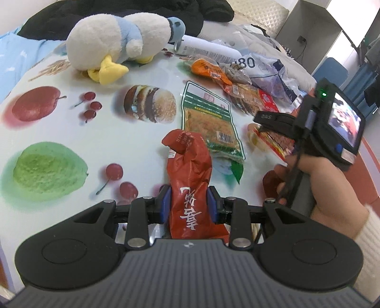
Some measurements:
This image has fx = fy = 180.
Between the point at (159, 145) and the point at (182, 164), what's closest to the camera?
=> point at (182, 164)
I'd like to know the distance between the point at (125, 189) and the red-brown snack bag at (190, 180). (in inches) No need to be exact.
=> 3
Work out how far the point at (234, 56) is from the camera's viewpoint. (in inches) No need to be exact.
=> 18
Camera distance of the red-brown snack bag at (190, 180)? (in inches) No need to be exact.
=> 6
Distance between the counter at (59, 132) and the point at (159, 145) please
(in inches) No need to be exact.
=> 5
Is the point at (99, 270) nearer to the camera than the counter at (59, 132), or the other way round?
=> point at (99, 270)
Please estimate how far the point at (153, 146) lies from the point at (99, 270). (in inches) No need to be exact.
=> 7
